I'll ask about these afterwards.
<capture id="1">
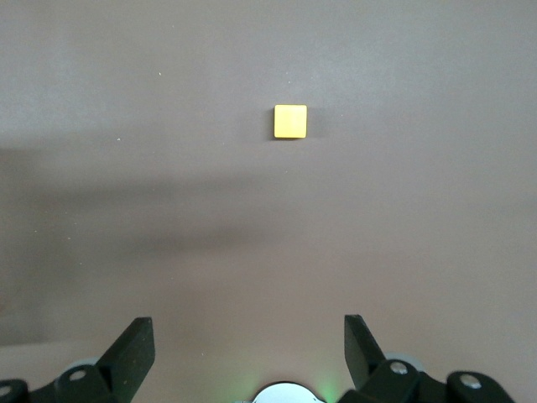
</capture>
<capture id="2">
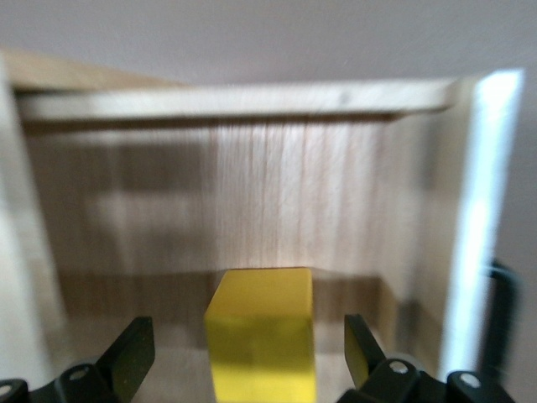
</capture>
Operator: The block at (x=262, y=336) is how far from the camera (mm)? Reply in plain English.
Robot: The distance between the camera and the block at (x=262, y=336) comes out to 152 mm.
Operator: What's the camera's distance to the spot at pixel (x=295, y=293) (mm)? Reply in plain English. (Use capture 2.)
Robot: The photo places the spot at pixel (x=295, y=293) at a depth of 167 mm.
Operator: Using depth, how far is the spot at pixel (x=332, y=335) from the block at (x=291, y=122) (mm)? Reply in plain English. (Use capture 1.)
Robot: The vector from the spot at pixel (x=332, y=335) to the block at (x=291, y=122) has a length of 430 mm.
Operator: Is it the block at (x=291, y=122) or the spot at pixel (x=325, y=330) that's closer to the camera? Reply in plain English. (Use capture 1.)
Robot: Comparing how far the block at (x=291, y=122) and the spot at pixel (x=325, y=330) are from the camera, the nearer is the block at (x=291, y=122).
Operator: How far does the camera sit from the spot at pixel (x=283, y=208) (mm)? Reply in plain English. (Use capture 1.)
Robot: The photo places the spot at pixel (x=283, y=208) at a depth of 594 mm.
